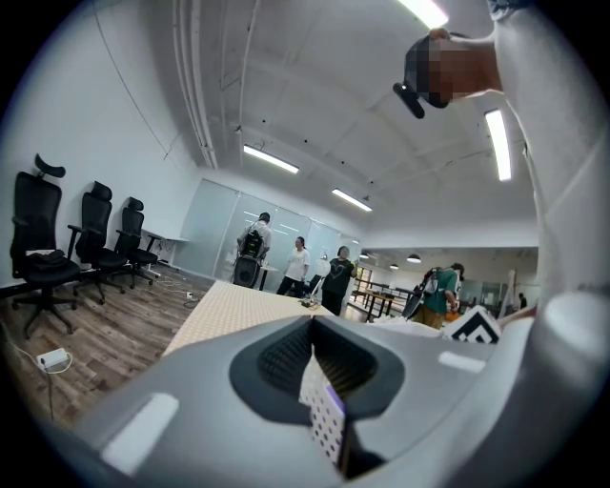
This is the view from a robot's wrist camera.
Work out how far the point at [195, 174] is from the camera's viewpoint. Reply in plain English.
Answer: The point at [195, 174] lies at roughly 2.87 m from the camera.
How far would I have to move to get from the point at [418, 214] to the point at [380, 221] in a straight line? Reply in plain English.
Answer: The point at [380, 221] lies at a distance from the point at [418, 214] of about 1.33 m.
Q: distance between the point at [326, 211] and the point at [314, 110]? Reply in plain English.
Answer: A straight line from the point at [326, 211] to the point at [314, 110] would be 2.80 m long.
